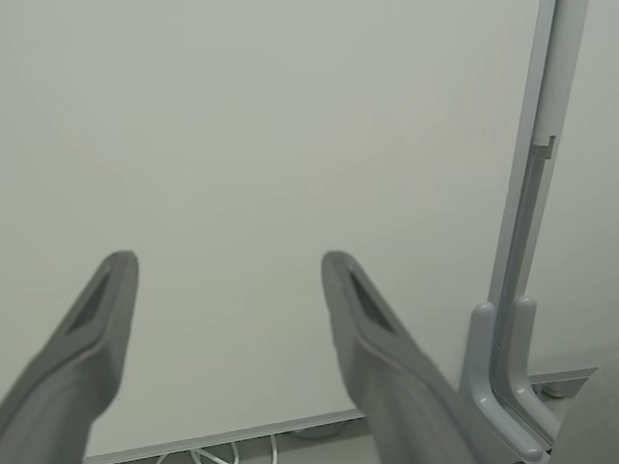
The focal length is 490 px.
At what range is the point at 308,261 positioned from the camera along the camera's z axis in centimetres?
68.1

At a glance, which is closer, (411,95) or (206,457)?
(411,95)

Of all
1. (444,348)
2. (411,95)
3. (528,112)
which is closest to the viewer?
(411,95)

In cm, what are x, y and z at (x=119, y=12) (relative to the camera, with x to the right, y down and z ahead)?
(-20.3, -23.7, 49.9)

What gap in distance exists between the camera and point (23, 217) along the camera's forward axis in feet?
1.732

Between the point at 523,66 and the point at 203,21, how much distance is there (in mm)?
442

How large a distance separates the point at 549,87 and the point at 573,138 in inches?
3.68

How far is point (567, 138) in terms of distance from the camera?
76.8cm

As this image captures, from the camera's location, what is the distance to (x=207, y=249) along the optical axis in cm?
62.3

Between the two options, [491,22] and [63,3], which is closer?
[63,3]

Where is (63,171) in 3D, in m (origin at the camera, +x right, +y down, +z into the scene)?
(-0.281, -0.070, 0.528)

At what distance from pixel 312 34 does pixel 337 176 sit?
18.1 centimetres

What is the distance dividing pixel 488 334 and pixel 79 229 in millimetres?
655

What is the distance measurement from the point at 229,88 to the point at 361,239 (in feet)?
0.914

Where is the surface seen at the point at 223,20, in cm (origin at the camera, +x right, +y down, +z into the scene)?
(-9.6, -24.0, 54.0)

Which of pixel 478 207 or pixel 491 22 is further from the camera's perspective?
pixel 478 207

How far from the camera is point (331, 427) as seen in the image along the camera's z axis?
855mm

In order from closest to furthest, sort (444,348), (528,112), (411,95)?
(411,95) < (528,112) < (444,348)

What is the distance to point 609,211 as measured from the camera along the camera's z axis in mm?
849

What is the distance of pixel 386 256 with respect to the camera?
725 millimetres

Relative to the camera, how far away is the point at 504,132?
0.727m

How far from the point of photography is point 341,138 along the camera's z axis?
64.0cm

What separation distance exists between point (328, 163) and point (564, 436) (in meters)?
0.421
